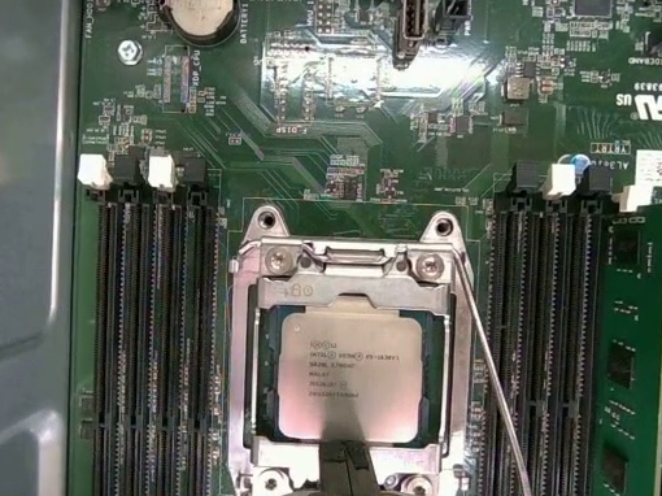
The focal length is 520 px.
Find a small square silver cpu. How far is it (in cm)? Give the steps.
Position in the image: (351, 356)
Edges: (279, 366), (423, 372)
Size in the image = √((423 - 279)² + (372 - 366)²) = 144 px
Actual size ≈ 4.4 cm
Distance = focal length · actual size / size in the image = 520 · 4.4 / 144 = 15.9 cm
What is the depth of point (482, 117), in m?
0.162
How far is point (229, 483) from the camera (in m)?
0.165
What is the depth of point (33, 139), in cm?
14.7
